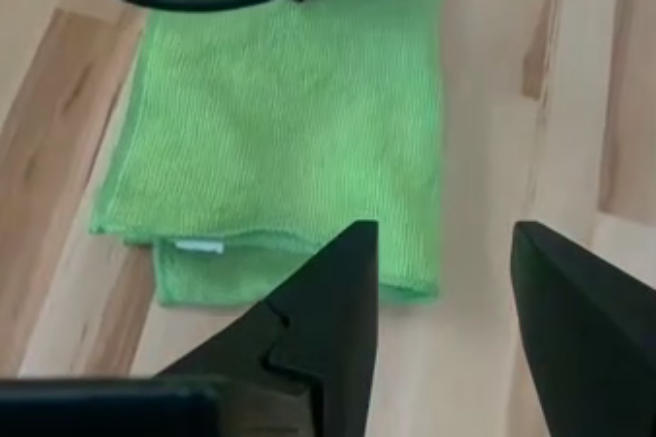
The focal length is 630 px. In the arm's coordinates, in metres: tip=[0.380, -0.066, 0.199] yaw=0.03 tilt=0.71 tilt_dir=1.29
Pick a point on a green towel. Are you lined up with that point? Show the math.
Green towel: at (280, 140)
Going straight down, the gripper lands at: (308, 317)
Error right in the image ≈ -0.020 m
Error up in the image ≈ 0.084 m
Image right, in the arm's axes = (cos(yaw), sin(yaw)) = (cos(0.03), sin(0.03)) = (1.000, 0.030)
Image up, in the arm's axes = (-sin(yaw), cos(yaw)) = (-0.030, 1.000)
Move = error right * image right + error up * image up = -0.020 * (1.000, 0.030) + 0.084 * (-0.030, 1.000) = (-0.023, 0.083) m
Target = tip + move = (0.380, -0.066) + (-0.023, 0.083) = (0.357, 0.017) m
Distance to move = sqrt((-0.023)^2 + 0.083^2) = 0.086 m
Lined up (within 0.02 m)? 0.086 >= 0.02, so no
